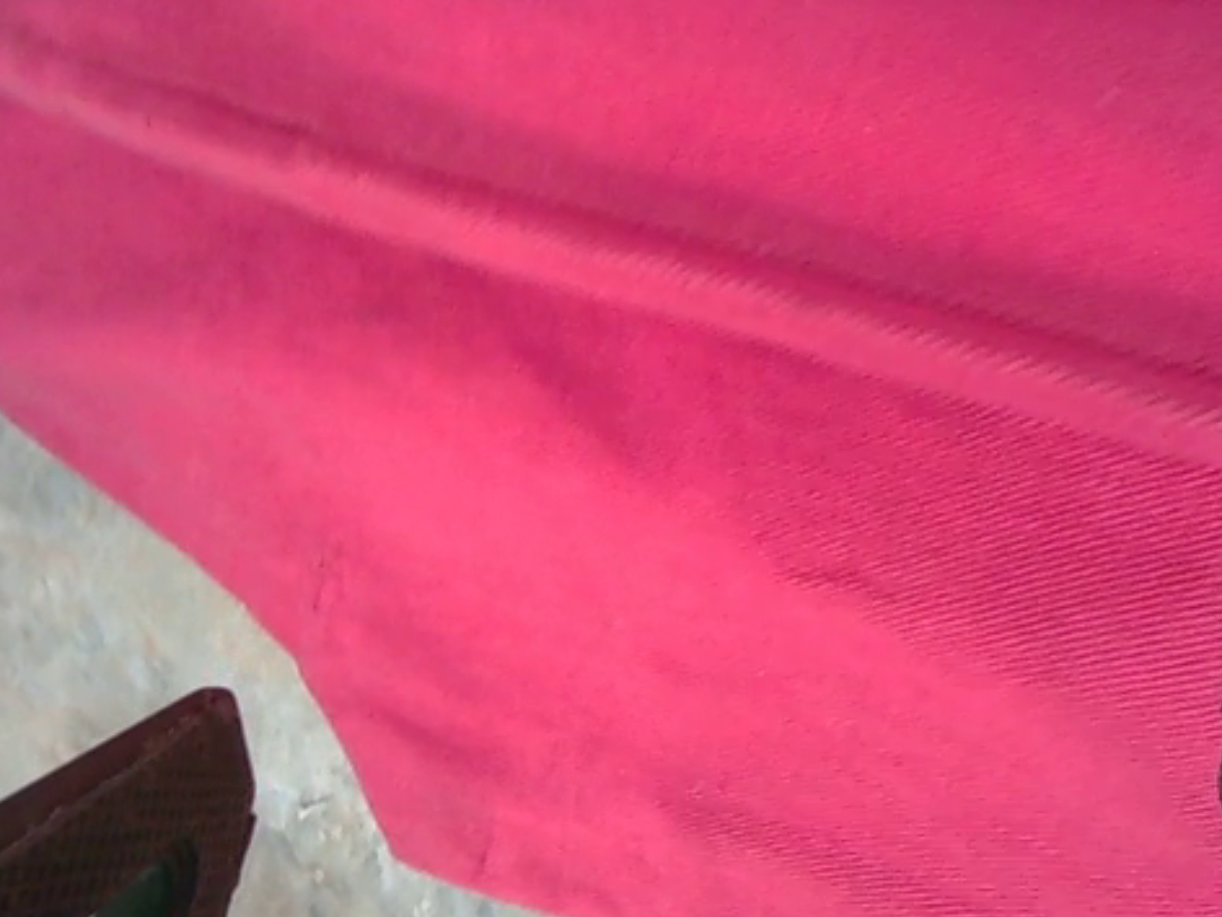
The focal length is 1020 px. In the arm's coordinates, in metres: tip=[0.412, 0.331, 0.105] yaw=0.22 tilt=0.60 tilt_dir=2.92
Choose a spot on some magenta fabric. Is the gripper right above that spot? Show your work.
Magenta fabric: pixel (801, 281)
Where the gripper would land: (1000, 492)
Offset right in the picture ≈ -0.030 m
Offset up in the picture ≈ 0.033 m
Picture right, in the arm's axes = (cos(yaw), sin(yaw)) = (cos(0.22), sin(0.22)) = (0.976, 0.218)
Picture up, in the arm's axes = (-sin(yaw), cos(yaw)) = (-0.218, 0.976)
Move = offset right × picture right + offset up × picture up = -0.030 × (0.976, 0.218) + 0.033 × (-0.218, 0.976) = (-0.036, 0.026) m
New position = tip + move = (0.412, 0.331) + (-0.036, 0.026) = (0.376, 0.357) m
Distance to move = √((-0.036)² + 0.026²) = 0.044 m
Lined up (within 0.02 m)? 0.044 ≥ 0.02, so no
